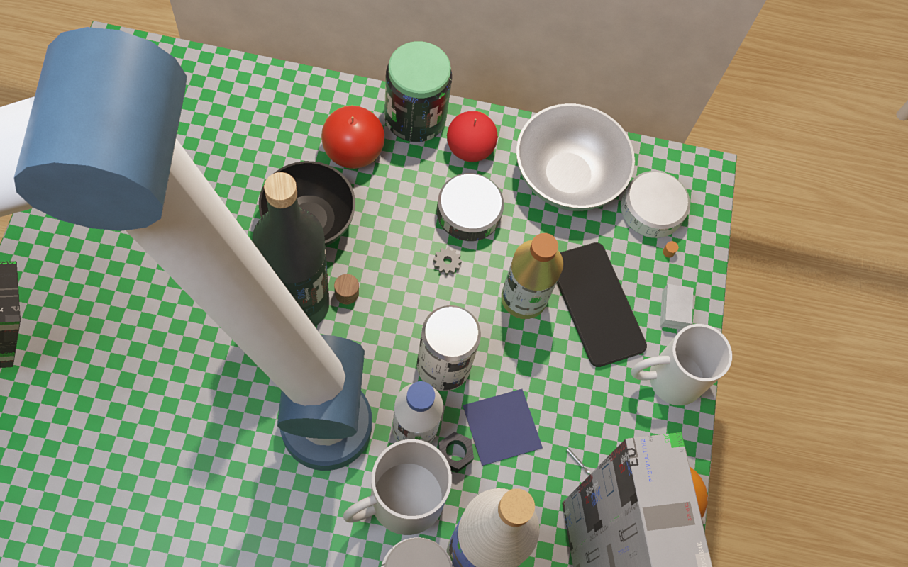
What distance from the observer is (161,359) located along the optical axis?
1186mm

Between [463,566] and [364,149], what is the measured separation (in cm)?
52.9

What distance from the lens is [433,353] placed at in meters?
1.092

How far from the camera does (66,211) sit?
0.577m

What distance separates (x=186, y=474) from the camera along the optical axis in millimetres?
1136

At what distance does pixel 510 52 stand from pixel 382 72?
9.90 inches

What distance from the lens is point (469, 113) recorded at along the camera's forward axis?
128.9cm

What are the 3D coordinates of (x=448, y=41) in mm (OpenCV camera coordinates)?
(-9, -402, 1649)

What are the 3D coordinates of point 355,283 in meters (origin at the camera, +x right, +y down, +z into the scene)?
(-0.120, 0.000, 1.217)

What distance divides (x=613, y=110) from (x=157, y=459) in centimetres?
100.0

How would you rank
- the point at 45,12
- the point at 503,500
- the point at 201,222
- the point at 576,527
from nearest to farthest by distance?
the point at 201,222 → the point at 503,500 → the point at 576,527 → the point at 45,12

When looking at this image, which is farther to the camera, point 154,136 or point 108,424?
point 108,424

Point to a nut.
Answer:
(462, 442)

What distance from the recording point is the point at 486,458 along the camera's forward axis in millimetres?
1171

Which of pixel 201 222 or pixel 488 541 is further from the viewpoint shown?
pixel 488 541

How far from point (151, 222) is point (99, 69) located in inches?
3.62

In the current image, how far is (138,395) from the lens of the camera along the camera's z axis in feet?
3.829

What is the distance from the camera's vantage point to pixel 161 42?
136.0 cm
